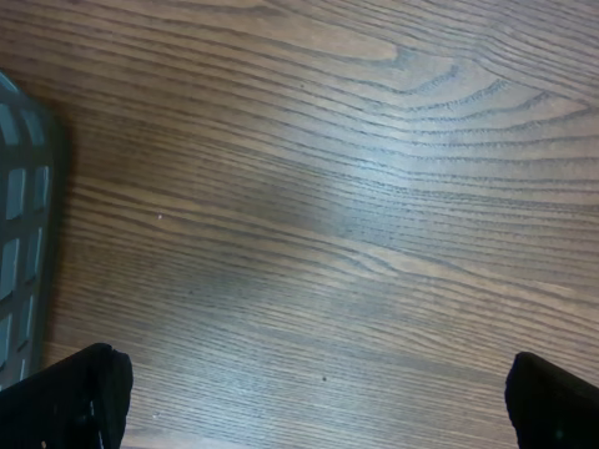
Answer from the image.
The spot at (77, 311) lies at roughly 26.4 centimetres from the camera.
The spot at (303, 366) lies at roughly 27.8 centimetres from the camera.
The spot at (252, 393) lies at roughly 28.0 centimetres from the camera.
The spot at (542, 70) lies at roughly 24.7 centimetres from the camera.
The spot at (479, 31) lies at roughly 24.2 centimetres from the camera.
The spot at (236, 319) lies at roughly 26.9 centimetres from the camera.
